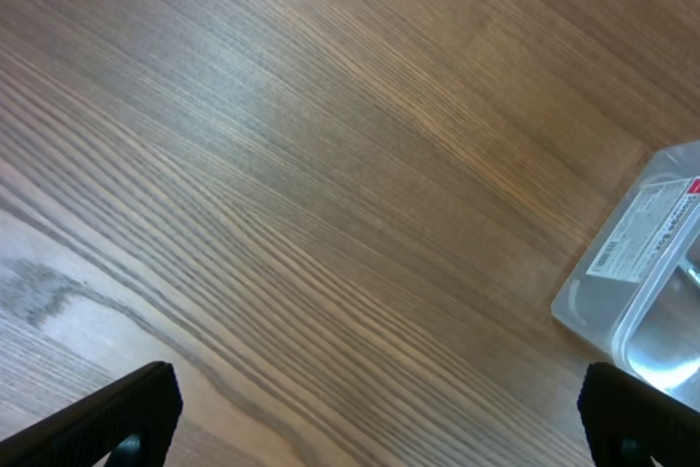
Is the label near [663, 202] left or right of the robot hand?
right

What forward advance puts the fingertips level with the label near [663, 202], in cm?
19 cm

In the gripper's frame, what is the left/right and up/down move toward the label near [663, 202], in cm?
18 cm right; 3 cm down

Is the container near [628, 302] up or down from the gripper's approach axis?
down

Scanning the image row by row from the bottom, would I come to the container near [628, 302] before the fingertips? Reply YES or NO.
NO

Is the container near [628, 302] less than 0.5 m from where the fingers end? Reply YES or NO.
YES

